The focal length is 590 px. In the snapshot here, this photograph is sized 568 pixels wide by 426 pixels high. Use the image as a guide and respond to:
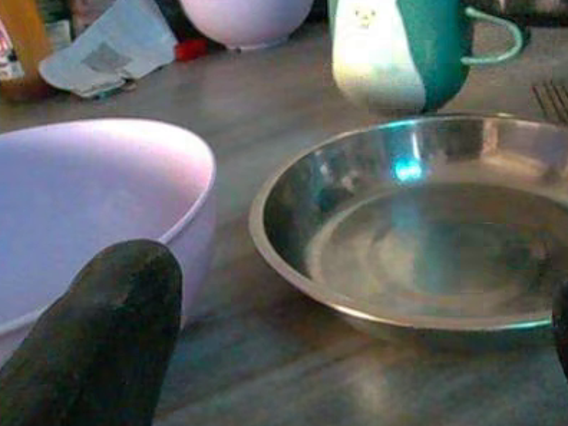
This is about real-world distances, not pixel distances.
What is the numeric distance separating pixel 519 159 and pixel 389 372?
0.132 m

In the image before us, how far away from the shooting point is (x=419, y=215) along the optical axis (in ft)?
0.835

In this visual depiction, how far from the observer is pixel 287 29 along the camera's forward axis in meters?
0.573

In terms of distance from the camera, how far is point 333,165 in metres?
0.267

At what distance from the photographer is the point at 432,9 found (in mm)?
273

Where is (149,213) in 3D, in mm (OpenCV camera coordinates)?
(-52, 0, 230)

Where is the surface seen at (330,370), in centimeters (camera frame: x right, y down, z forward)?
(1.5, 5.3, 19.0)

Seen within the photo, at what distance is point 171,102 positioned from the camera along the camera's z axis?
0.469 meters

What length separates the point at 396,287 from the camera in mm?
216

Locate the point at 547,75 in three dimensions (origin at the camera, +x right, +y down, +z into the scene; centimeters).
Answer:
(18.6, -9.8, 40.4)

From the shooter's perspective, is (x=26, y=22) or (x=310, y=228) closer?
(x=310, y=228)

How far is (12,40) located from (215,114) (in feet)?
0.664

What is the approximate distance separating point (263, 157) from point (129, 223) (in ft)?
0.424

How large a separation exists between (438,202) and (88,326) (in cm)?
21.0

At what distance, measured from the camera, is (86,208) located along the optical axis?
0.240 metres

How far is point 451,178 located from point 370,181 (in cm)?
3.8

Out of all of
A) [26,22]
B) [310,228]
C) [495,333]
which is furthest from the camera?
[26,22]

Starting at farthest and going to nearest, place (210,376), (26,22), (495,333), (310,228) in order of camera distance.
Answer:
(26,22) → (310,228) → (210,376) → (495,333)

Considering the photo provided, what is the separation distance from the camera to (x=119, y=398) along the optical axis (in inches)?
2.91

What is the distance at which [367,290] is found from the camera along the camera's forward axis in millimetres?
215

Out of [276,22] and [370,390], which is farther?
[276,22]

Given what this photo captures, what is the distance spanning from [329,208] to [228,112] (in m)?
0.196

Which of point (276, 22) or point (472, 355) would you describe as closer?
point (472, 355)
